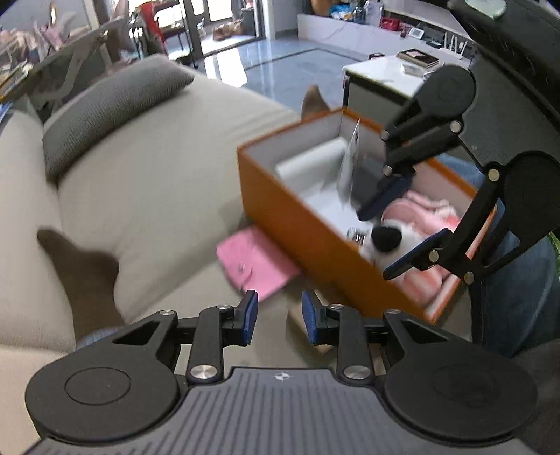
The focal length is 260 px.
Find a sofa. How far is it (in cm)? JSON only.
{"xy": [157, 182], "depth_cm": 44.6}
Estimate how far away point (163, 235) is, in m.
0.380
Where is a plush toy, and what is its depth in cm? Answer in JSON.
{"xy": [395, 241], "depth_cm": 24.6}
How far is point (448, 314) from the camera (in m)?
0.290
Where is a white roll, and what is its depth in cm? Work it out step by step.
Pixel: (307, 164)
Endpoints: (308, 149), (322, 182)
Apparent size = sqrt((322 - 308)^2 + (182 - 149)^2) = 36 px
True size ≈ 5.8 cm
Distance = focal length * true size / apparent size = 260 * 5.8 / 36 = 41.9 cm
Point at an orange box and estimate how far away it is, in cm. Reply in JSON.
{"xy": [294, 217], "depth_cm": 27.9}
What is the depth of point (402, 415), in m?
0.042
